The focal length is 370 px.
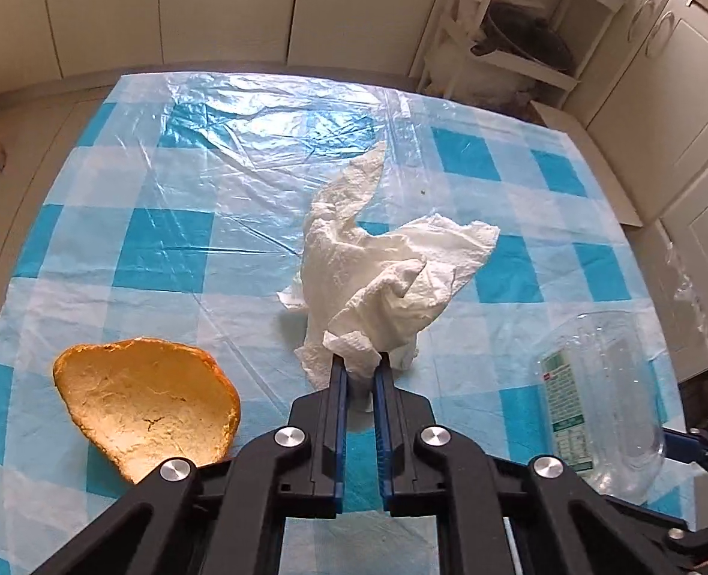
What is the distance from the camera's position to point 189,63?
0.84 meters

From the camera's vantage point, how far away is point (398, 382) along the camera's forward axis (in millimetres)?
189

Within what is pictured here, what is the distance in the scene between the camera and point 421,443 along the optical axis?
7.7 centimetres

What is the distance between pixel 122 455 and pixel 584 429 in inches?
8.73

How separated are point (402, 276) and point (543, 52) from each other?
0.96 m

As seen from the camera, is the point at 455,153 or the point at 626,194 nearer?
the point at 455,153

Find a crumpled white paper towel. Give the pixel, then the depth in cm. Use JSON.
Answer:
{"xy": [387, 271], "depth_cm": 11.1}

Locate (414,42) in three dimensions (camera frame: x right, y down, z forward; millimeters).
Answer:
(171, -685, 867)

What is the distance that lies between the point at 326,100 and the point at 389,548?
0.32m

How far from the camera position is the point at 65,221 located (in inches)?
7.21

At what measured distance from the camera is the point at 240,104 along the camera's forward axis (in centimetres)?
26.4

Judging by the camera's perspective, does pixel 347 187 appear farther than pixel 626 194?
No

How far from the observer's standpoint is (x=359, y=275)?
118mm

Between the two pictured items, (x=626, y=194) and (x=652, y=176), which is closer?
(x=652, y=176)

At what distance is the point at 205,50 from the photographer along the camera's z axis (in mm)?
810

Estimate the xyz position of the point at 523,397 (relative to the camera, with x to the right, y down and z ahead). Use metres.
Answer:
(0.101, 0.066, 0.198)

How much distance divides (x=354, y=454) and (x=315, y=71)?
103.9 centimetres

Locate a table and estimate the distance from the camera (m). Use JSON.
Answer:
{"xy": [165, 265], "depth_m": 0.190}

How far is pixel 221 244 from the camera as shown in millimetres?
204
